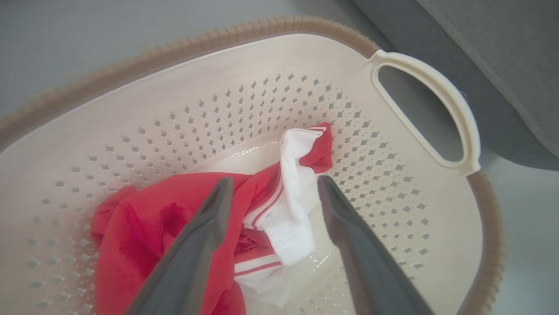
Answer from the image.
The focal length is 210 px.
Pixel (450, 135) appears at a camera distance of three hundred twenty-nine millimetres.
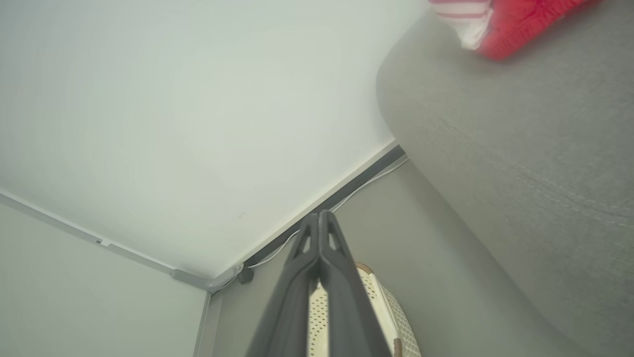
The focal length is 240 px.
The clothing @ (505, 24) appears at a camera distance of two hundred millimetres.
